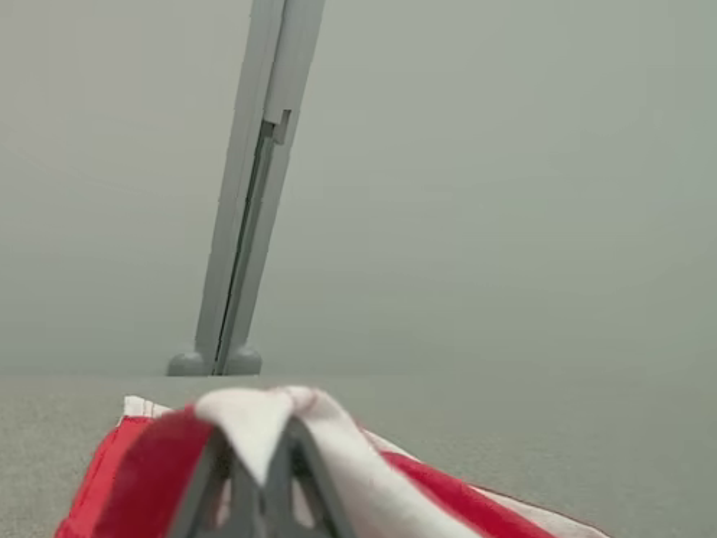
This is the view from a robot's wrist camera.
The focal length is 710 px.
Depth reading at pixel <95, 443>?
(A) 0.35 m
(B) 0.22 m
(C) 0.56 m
(A)
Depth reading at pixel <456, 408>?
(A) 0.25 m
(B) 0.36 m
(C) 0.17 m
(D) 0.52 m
(D)
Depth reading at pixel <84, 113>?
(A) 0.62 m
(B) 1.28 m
(A)
